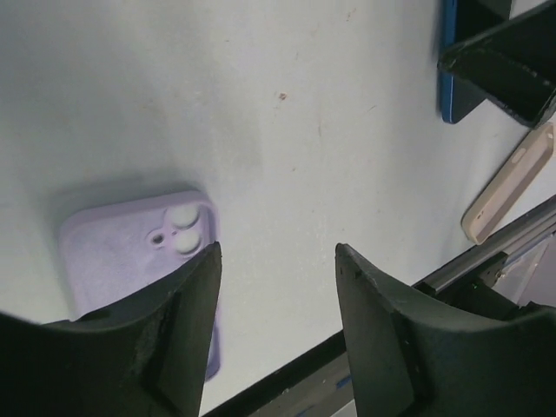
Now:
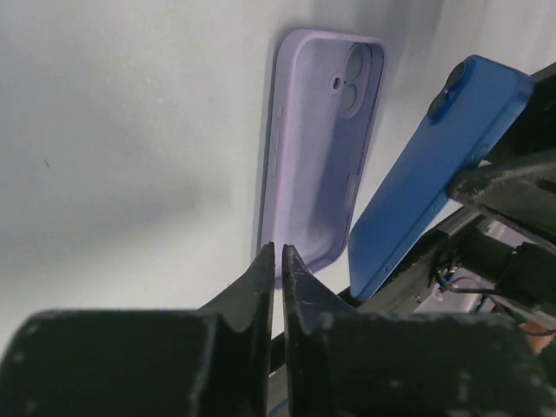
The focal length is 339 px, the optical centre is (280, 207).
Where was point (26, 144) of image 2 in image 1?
out of view
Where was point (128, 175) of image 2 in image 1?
out of view
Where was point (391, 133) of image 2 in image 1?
[279, 245]
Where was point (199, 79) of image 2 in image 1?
out of view
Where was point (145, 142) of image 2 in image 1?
out of view
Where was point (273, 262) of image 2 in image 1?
on the gripper
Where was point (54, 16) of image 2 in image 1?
out of view
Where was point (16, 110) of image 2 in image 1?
out of view
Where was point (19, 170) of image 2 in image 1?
out of view
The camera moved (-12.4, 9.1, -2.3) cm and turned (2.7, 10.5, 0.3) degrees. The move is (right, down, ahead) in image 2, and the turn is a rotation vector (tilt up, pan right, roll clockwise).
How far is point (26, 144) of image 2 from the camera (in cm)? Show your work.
Same point in image 1: out of view, so can't triangulate
Depth ≈ 10.2 cm
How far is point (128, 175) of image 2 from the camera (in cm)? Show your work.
Same point in image 1: out of view, so can't triangulate
Depth ≈ 12.7 cm
